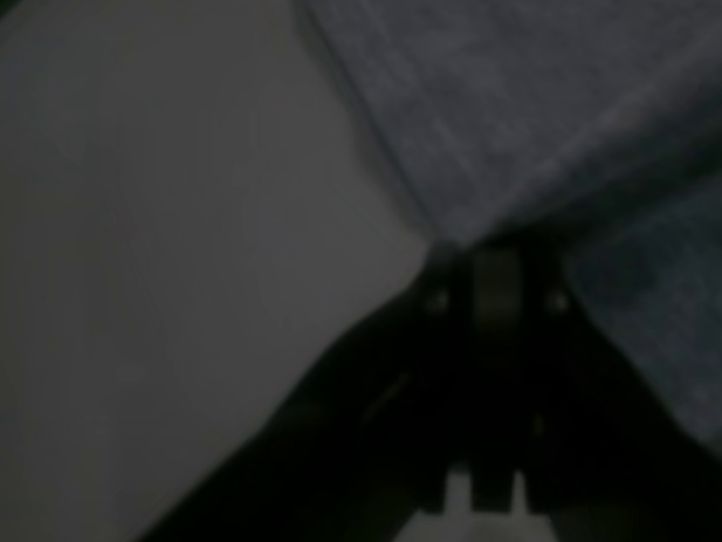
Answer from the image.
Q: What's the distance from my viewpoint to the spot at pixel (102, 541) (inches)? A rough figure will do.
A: Somewhere near 11 inches.
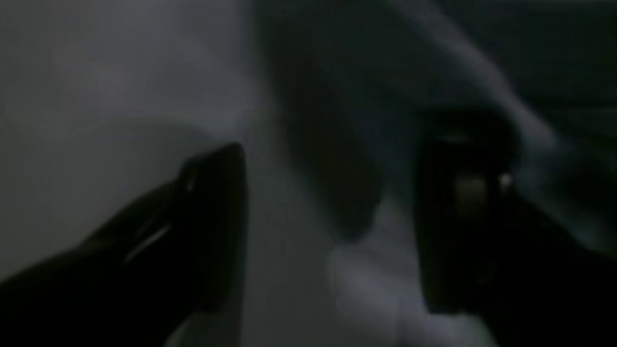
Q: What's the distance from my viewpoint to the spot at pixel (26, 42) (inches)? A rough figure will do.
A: Somewhere near 5 inches.
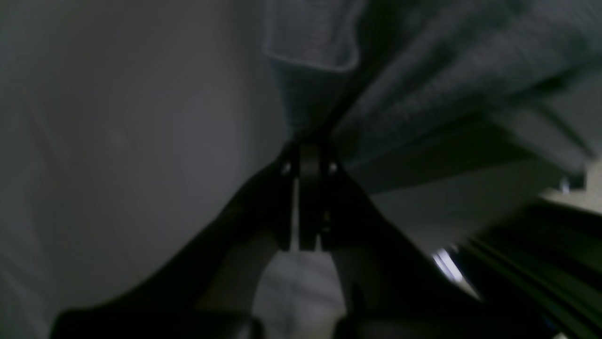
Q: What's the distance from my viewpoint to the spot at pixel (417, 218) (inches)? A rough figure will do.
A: Somewhere near 5 inches.
